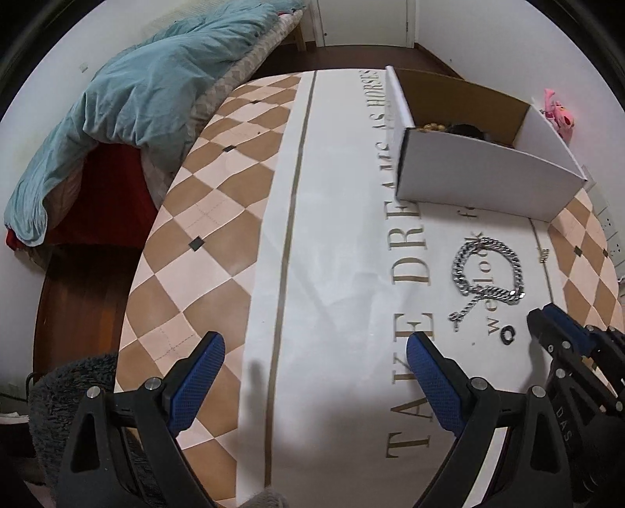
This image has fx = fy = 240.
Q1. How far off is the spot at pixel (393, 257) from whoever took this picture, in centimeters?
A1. About 16.0cm from the camera.

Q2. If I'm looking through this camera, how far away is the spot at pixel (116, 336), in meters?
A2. Looks like 0.635m.

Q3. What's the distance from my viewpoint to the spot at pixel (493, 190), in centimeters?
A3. It's about 14.3cm away.

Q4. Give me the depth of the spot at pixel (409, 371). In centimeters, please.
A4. Close to 12.8cm.

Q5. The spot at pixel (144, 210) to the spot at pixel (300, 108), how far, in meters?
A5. Roughly 0.337m in a straight line.

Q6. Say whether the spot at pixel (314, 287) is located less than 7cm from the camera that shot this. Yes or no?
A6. no

